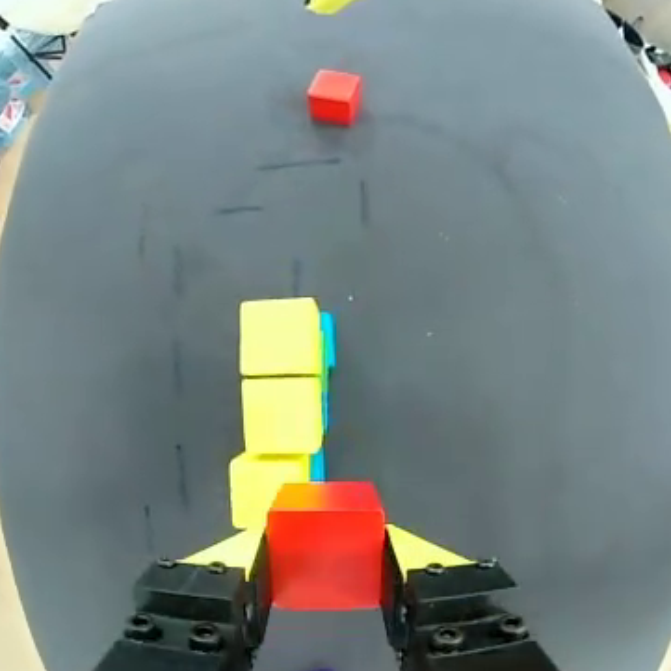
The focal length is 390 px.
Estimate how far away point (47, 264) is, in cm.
26.2
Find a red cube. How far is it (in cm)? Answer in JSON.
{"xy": [333, 95], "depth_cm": 21.5}
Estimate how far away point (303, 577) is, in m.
0.097
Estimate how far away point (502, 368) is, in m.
0.236
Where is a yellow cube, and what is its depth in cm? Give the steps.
Position in the image: (279, 328)
Opposite edges: (241, 338), (321, 335)
Apparent size = √((321 - 241)² + (338 - 335)²) = 80 px
True size ≈ 3.3 cm
Distance = focal length · true size / apparent size = 390 · 3.3 / 80 = 16.1 cm
